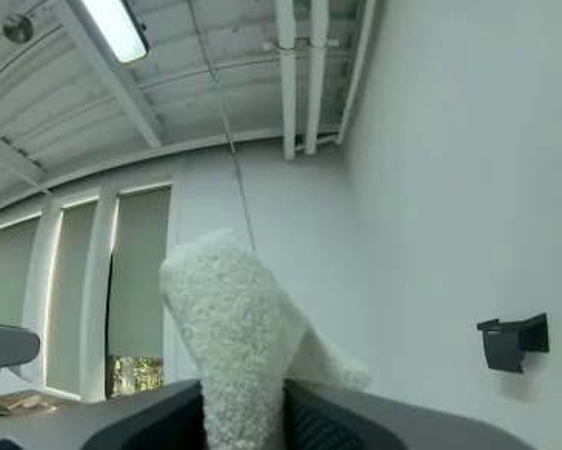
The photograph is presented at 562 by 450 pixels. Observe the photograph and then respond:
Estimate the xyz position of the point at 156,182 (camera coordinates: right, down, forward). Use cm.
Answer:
(-121.5, -45.0, 208.5)

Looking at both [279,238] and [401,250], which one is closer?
[401,250]

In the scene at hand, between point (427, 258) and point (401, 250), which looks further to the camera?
point (401, 250)

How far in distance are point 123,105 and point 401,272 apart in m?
2.187

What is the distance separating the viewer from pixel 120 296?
1742 millimetres

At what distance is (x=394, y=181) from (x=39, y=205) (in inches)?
142.92

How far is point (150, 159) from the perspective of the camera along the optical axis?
2157 millimetres

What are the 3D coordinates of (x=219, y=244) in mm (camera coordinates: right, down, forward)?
(-32, 10, 117)

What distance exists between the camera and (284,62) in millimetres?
1255

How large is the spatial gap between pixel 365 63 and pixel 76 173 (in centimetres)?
279.0

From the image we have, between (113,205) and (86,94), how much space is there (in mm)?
1120

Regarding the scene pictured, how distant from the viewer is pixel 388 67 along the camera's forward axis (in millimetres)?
1120

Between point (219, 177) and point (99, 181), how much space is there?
141.0 centimetres

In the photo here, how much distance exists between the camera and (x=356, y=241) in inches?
68.80

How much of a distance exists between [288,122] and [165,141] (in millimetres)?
1144

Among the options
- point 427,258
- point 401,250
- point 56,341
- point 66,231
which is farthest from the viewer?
point 66,231

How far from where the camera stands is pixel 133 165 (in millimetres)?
2133

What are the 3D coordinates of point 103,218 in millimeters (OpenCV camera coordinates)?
(-1726, -117, 1887)

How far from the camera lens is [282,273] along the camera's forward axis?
167.2 cm

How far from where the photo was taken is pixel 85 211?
6.662ft

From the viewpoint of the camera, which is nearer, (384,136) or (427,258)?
(427,258)

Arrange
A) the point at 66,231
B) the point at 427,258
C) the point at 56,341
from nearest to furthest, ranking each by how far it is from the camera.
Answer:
the point at 427,258
the point at 56,341
the point at 66,231

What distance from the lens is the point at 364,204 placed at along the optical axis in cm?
171.9
